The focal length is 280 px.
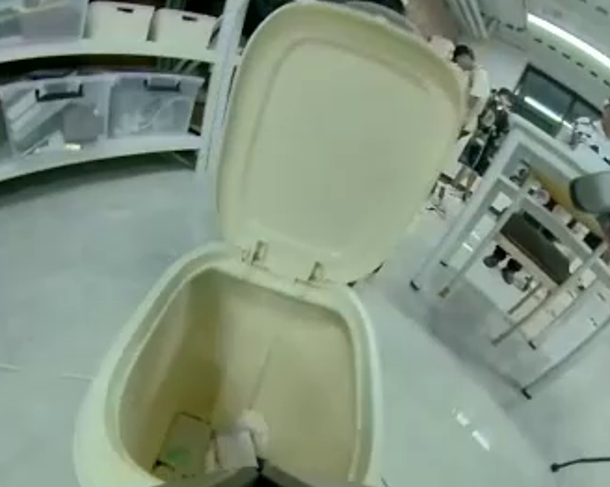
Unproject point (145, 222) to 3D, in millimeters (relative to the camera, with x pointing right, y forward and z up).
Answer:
(-577, 957, 105)

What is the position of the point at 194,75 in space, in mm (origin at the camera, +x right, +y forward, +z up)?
(-468, 1223, 807)

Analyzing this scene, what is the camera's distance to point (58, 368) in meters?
0.417

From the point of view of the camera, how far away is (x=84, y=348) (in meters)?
0.484

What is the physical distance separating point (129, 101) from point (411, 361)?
1491 mm

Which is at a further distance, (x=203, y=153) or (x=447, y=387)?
(x=203, y=153)

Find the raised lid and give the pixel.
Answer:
(335, 142)

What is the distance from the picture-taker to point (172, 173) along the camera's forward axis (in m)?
1.362

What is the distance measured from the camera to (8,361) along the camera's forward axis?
37.0cm

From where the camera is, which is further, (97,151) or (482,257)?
(482,257)

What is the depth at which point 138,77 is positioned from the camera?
101.3 cm

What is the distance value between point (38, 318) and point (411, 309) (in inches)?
50.35

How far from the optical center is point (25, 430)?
285 mm

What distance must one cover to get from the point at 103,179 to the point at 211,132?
1.902 ft

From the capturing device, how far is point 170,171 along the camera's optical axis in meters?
1.372

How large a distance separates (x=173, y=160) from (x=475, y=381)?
1.778 metres

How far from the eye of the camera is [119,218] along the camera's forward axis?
0.925 meters

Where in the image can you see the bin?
[136,370]

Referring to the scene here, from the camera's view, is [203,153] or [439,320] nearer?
[439,320]
